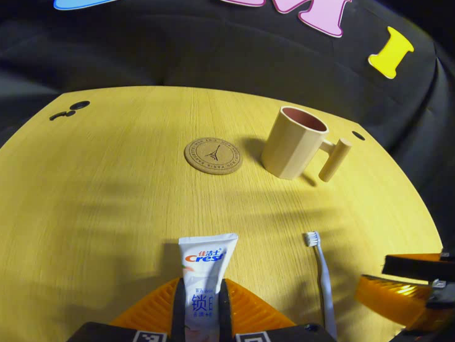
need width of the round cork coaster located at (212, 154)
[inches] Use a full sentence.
The real width of the round cork coaster located at (212, 154) is roughly 3.5 inches.
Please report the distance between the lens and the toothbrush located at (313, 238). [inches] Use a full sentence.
Measured from the camera, the toothbrush located at (313, 238) is 8.4 inches away.
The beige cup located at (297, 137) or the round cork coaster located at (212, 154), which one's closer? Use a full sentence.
Between the beige cup located at (297, 137) and the round cork coaster located at (212, 154), the nearer to the camera turns out to be the beige cup.
